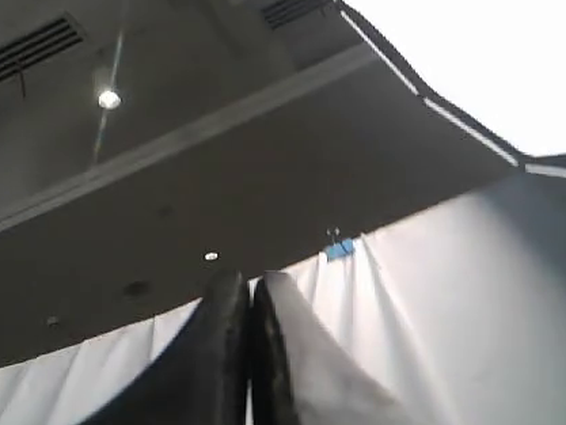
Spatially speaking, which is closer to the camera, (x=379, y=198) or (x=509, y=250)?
(x=509, y=250)

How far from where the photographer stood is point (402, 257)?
3.777 ft

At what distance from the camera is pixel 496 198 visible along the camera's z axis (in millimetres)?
1122

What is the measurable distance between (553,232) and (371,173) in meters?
2.50

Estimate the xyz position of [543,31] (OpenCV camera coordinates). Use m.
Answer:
(0.296, -0.207, 0.776)

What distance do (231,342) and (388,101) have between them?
3144 millimetres

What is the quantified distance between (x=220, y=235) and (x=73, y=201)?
85.0cm

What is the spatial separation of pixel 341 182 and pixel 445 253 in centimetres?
243.4

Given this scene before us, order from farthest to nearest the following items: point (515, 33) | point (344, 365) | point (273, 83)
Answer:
point (273, 83), point (515, 33), point (344, 365)

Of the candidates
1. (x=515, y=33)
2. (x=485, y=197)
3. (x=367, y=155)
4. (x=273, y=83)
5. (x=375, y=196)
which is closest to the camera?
(x=515, y=33)

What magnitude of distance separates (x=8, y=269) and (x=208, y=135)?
1441 mm

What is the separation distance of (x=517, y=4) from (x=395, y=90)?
7.748 ft

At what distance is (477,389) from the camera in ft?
3.08

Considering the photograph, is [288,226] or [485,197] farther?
[288,226]

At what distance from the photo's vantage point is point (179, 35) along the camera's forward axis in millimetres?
3221

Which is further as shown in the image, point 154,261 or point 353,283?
point 154,261

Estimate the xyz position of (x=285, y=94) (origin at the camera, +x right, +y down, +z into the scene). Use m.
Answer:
(0.013, -0.547, 3.073)

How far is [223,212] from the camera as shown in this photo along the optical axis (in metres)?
3.60

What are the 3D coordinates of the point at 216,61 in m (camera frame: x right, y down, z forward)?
(-0.341, -0.774, 3.379)

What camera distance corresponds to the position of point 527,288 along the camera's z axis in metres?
1.00

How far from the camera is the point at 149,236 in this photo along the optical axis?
3661 millimetres

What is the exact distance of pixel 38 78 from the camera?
10.485 ft

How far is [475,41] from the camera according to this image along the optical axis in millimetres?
927
